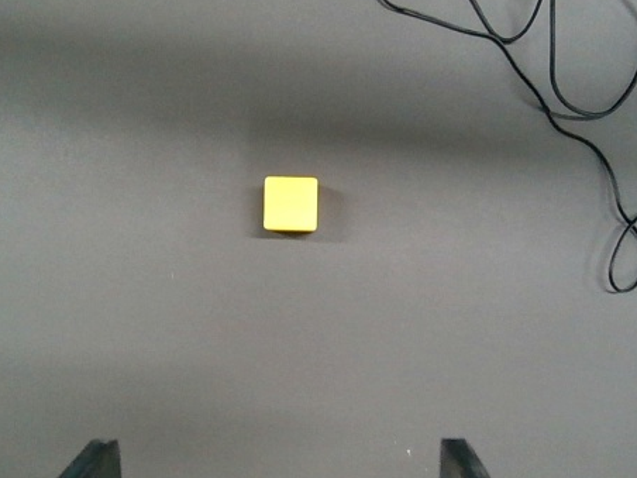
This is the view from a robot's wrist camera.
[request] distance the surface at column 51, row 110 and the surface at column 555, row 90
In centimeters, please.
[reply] 50.8
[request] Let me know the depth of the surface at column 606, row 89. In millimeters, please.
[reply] 574
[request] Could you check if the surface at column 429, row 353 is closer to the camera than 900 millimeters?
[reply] yes
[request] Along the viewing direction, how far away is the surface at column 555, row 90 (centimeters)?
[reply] 54.2
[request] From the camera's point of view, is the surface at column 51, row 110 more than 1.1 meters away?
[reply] no
